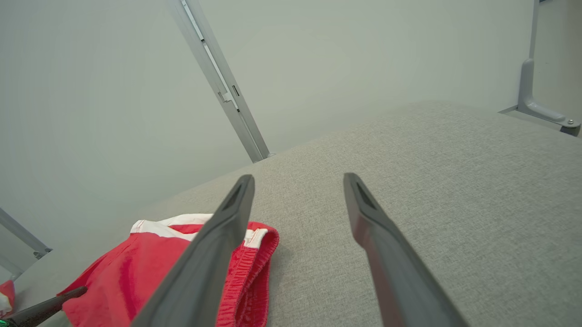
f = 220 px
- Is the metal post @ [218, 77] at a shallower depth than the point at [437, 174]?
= no
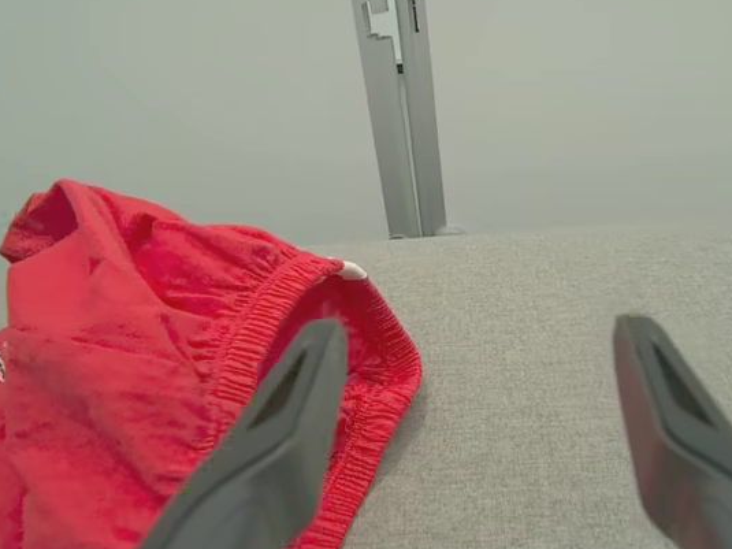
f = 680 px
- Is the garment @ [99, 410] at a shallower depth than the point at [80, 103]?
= yes
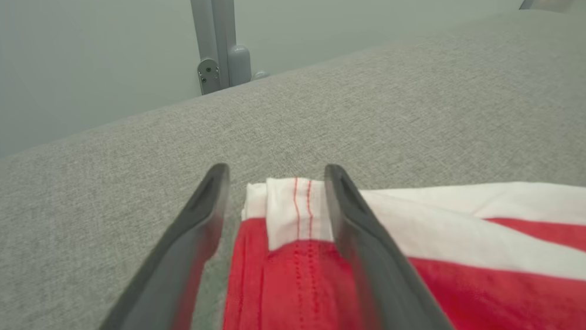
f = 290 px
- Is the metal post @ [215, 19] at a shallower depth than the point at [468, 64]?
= no
